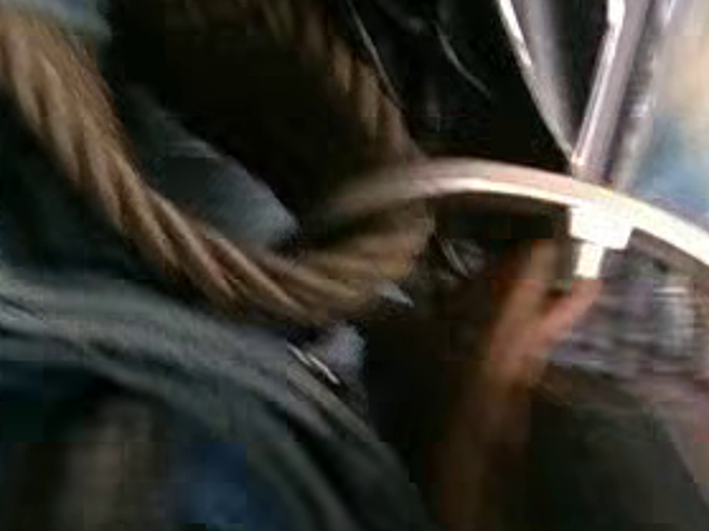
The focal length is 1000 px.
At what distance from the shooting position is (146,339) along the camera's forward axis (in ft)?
0.271

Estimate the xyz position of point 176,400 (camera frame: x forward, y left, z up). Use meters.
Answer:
(0.083, 0.015, -0.011)

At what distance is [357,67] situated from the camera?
0.095 metres

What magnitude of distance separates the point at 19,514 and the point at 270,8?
53 mm

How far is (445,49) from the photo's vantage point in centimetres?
9.2

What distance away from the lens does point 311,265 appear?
0.089 metres

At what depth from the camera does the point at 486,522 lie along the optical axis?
8.5cm

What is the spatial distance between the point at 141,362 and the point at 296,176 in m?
0.026

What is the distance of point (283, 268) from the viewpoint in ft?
0.287

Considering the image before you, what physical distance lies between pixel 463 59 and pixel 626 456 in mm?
38

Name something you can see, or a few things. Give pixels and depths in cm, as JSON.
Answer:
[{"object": "braided belt", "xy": [105, 161], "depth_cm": 8.3}, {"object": "silver buckle", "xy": [595, 227], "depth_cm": 9.4}]

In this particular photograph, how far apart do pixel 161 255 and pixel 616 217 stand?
41 mm

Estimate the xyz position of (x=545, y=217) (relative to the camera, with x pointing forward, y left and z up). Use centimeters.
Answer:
(9.4, -1.7, 0.4)

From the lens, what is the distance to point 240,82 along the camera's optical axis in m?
0.099

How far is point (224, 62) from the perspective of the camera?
0.327 feet
